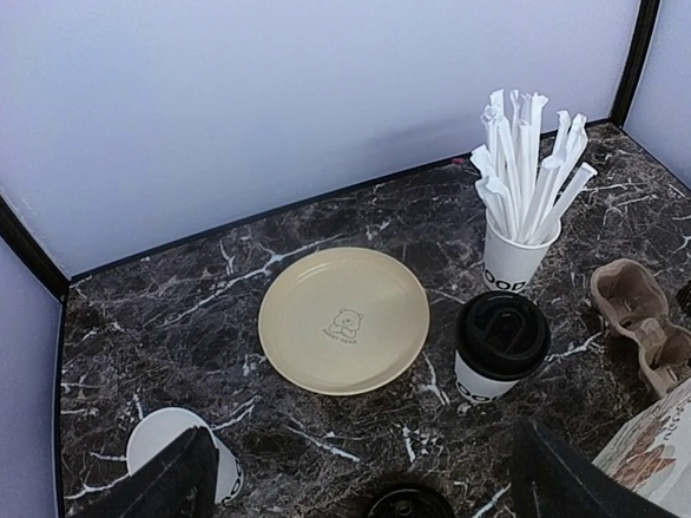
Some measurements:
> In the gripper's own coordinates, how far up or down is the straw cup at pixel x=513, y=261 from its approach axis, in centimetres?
down: 11.2 centimetres
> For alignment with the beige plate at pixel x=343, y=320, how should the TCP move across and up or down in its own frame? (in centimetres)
left: 1.8 centimetres, then down: 19.9 centimetres
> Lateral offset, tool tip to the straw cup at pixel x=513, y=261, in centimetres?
right: 17.3 centimetres
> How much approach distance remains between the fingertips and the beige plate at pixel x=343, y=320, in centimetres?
33.4 centimetres
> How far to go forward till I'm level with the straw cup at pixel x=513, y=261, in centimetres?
31.9 centimetres
